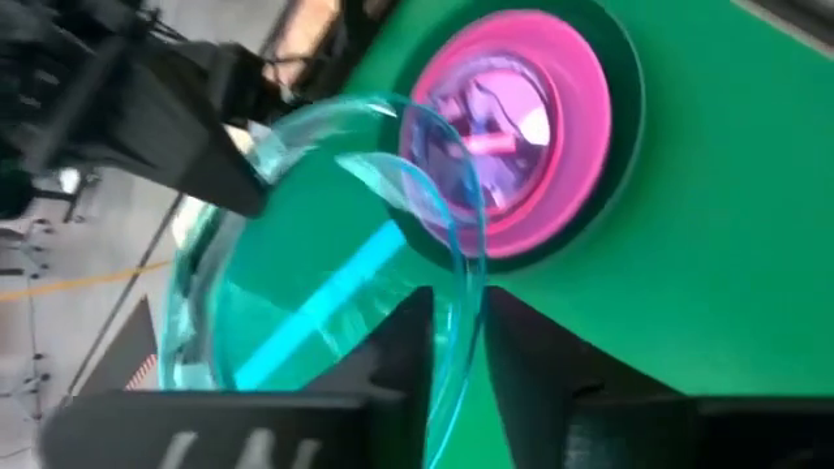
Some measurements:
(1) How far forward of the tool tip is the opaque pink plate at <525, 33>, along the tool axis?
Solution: 267 mm
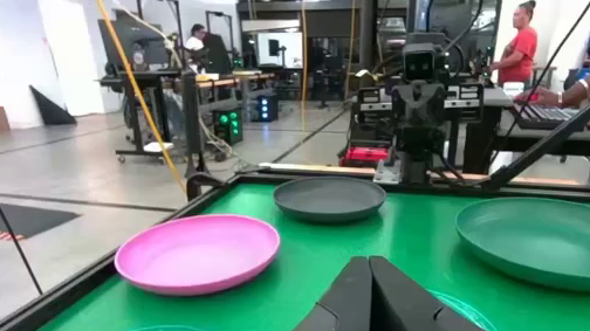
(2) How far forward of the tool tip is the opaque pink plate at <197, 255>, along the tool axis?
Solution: 358 mm
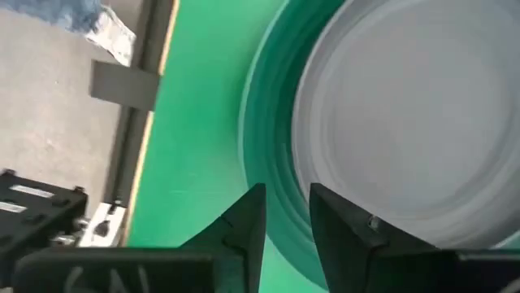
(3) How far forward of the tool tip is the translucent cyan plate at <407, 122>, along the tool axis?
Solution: 73 mm
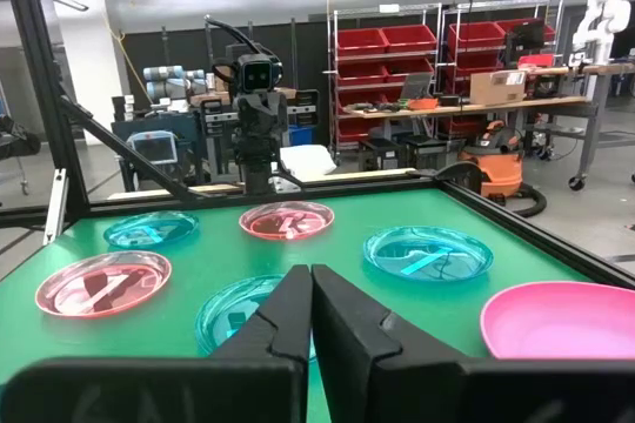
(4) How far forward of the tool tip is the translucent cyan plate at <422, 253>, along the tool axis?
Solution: 361 mm
